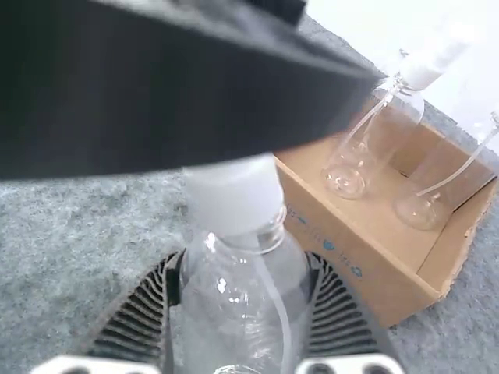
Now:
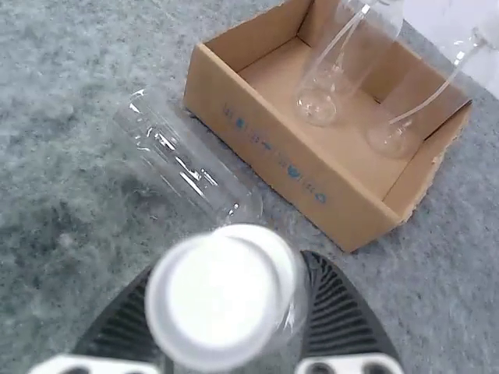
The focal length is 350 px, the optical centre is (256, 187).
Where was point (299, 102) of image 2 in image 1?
[329, 176]
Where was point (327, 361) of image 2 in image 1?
on the gripper
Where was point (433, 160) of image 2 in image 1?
[466, 233]
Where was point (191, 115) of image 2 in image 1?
moved
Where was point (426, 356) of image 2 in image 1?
out of view
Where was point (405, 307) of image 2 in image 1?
out of view
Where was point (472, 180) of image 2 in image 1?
out of view
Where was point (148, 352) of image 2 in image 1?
on the gripper
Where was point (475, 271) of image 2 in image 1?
out of view
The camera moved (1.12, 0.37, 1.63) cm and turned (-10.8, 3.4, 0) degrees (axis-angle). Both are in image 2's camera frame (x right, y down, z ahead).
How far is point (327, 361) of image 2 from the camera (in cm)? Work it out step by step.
Match in image 1: it moves with the camera, so can't triangulate
Estimated depth ≈ 8.2 cm
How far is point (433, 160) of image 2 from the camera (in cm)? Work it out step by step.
Match in image 1: (466, 233)
Lens distortion: small
Corrected for the turn = (466, 233) rotated by (10.8, -3.4, 0) degrees = (437, 166)
Parallax in y = 166 - 160 = 6 px, too small to triangulate
Estimated depth ≈ 28.1 cm
